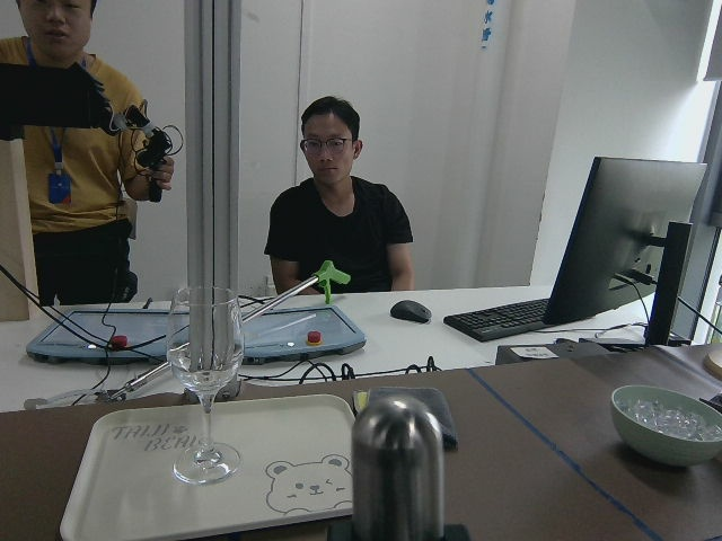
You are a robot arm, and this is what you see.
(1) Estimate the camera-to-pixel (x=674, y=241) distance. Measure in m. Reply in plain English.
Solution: It's about 1.03 m away.
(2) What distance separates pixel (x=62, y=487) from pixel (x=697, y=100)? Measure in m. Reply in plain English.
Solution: Around 2.90 m.
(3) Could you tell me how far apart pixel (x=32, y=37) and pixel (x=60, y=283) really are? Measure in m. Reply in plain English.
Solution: The distance is about 0.66 m.
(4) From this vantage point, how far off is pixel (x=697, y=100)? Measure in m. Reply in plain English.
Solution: Its depth is about 2.47 m.
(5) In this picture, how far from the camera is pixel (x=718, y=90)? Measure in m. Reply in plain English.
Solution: It's about 2.48 m away.
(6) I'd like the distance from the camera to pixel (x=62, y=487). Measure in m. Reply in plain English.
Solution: I'd estimate 0.52 m.
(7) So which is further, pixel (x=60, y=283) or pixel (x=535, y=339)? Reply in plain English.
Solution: Pixel (x=60, y=283).
